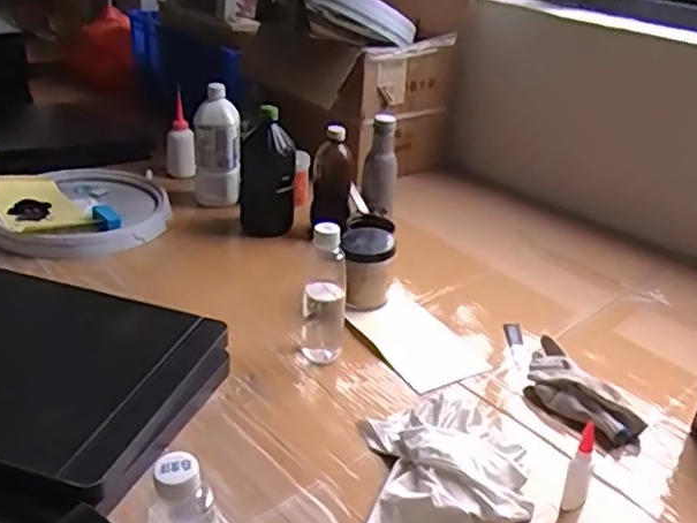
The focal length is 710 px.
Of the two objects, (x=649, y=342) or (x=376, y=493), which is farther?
(x=649, y=342)

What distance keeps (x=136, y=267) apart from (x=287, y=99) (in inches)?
19.18

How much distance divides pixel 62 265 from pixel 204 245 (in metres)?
0.257

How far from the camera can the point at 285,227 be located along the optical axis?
4.327 feet

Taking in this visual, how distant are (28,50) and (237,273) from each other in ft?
2.940

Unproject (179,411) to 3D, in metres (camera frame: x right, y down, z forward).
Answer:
(-0.193, 0.171, 0.812)

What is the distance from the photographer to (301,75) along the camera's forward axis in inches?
57.41

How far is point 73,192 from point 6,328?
0.477 metres

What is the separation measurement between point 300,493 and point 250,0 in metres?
1.217

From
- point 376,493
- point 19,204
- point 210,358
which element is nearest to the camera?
point 376,493

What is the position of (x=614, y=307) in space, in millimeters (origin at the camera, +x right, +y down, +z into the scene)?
(427, 73, 1129)

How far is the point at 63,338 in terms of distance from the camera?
992mm

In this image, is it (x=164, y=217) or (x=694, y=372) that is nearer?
(x=694, y=372)

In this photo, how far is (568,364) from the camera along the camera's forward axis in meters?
0.929

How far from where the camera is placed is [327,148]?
3.969 feet

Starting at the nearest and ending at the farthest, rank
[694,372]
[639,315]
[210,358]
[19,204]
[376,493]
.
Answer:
[376,493]
[210,358]
[694,372]
[639,315]
[19,204]

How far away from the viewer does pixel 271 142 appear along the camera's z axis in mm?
1206

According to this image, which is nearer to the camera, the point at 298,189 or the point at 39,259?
the point at 39,259

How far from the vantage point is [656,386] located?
37.73 inches

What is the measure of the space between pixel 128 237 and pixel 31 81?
789mm

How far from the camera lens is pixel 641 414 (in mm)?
884

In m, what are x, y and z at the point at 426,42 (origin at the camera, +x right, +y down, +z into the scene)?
(0.162, -0.454, 1.462)

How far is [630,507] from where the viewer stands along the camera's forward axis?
2.563 ft
